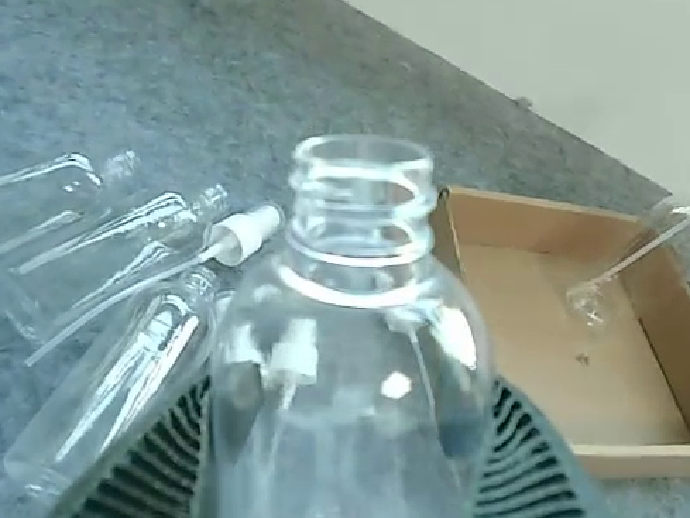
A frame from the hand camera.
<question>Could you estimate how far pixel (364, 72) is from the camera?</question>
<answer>46.0 cm</answer>
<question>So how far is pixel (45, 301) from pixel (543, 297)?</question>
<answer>27.3 cm</answer>
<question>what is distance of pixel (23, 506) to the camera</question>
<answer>23.5 cm</answer>
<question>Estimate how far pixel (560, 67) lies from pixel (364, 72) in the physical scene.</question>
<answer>15.2 cm</answer>
